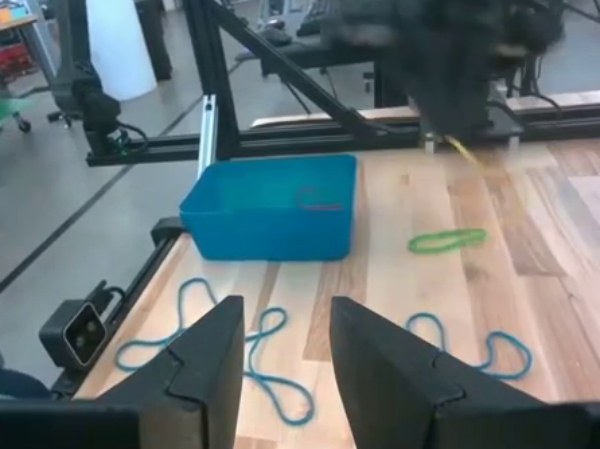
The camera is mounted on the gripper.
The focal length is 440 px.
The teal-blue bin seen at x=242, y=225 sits 345 mm from the gripper's fingertips.
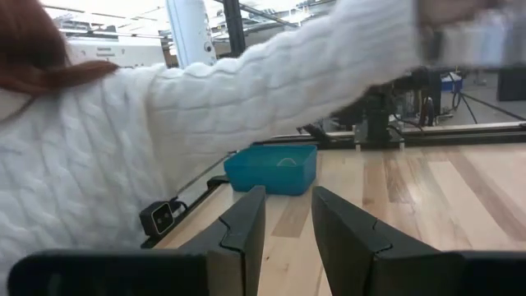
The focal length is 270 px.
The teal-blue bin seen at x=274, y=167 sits 411 mm from the gripper's fingertips.
